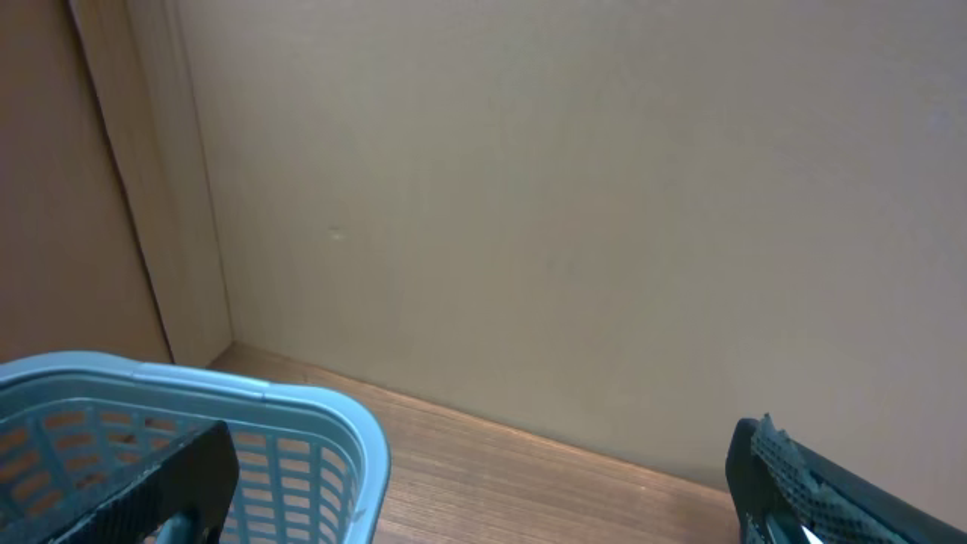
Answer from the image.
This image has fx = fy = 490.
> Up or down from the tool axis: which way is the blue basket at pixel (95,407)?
Down.
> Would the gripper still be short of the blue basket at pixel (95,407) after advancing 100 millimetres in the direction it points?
Yes.
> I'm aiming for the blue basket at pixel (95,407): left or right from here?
left
